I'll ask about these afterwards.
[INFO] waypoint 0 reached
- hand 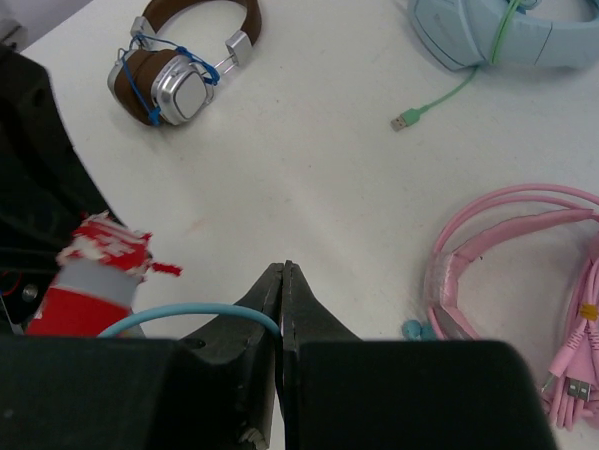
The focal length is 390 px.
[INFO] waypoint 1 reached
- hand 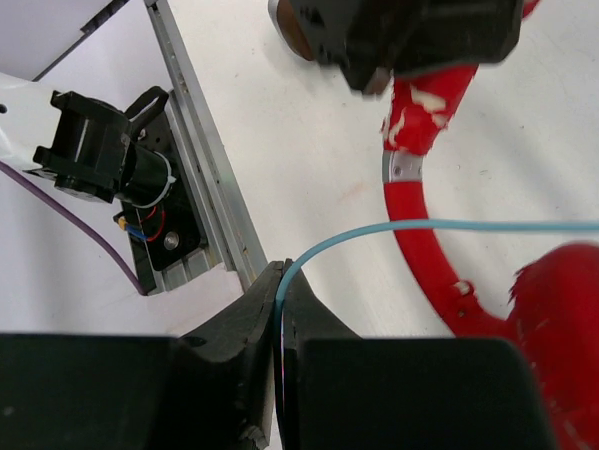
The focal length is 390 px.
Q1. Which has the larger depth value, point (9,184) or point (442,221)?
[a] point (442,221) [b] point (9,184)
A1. [b] point (9,184)

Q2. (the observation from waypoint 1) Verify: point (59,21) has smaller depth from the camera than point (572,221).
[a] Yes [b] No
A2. [b] No

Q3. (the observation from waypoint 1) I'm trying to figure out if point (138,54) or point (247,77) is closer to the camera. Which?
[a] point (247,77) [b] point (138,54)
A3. [a] point (247,77)

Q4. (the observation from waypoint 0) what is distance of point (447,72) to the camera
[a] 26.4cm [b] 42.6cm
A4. [b] 42.6cm

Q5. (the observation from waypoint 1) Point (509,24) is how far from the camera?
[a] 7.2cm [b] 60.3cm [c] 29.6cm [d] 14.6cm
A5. [d] 14.6cm

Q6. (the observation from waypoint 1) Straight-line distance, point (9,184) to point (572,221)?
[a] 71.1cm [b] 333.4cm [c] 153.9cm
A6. [a] 71.1cm

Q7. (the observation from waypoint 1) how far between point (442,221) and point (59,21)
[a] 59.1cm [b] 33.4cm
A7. [a] 59.1cm

